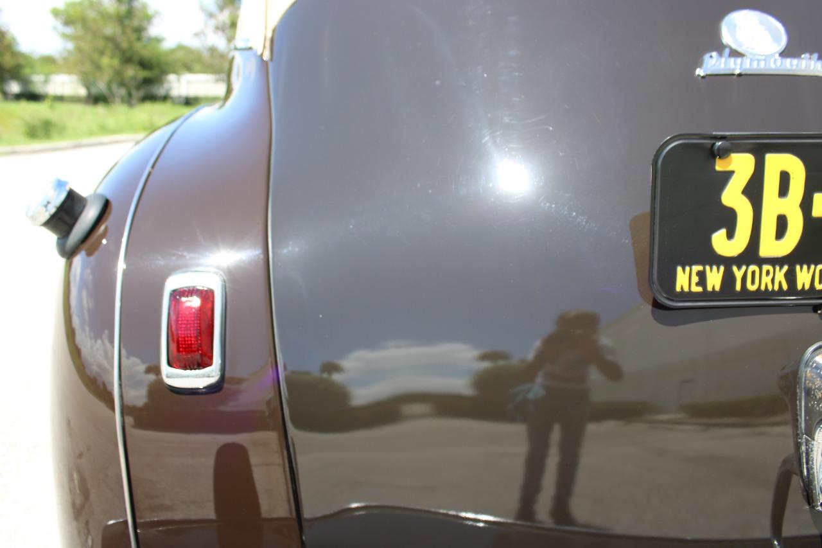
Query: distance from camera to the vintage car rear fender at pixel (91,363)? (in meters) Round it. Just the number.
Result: 1.3
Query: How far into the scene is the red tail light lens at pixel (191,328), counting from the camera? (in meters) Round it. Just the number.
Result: 1.3
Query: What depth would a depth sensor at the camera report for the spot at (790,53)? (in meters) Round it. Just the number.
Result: 1.3
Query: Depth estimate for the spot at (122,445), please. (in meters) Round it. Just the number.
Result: 1.3
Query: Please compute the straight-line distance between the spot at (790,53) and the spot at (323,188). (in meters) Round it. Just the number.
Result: 0.6
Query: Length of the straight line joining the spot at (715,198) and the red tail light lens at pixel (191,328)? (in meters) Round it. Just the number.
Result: 0.7
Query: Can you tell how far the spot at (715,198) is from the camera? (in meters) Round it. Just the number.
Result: 1.3
